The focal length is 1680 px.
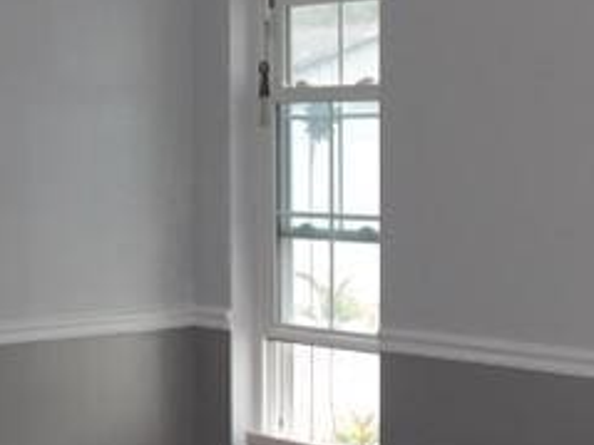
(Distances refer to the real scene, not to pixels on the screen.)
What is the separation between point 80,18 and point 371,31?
0.91m

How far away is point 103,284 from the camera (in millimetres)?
5304

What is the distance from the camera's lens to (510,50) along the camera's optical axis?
454 centimetres

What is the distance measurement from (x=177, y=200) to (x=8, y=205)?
64cm

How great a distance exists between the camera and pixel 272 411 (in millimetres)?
5457

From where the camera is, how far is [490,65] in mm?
4589

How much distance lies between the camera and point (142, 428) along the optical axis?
17.7 feet

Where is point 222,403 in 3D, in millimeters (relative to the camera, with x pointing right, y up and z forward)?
(-241, -588, 5446)

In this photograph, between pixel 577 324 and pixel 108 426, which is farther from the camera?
pixel 108 426

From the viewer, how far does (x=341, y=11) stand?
5.14m

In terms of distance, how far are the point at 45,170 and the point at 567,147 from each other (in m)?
1.64

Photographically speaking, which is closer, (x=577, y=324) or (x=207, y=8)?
(x=577, y=324)

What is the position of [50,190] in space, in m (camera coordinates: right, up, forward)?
(-0.76, 0.10, 5.17)

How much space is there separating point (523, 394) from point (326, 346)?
0.86 meters

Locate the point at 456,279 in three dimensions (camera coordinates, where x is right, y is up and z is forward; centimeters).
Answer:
(44, -16, 470)

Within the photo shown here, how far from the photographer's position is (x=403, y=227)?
15.9ft

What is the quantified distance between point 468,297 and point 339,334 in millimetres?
623

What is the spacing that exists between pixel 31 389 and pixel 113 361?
312mm

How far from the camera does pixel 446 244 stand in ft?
15.5

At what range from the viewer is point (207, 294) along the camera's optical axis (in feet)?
18.0

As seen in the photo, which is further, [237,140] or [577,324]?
[237,140]
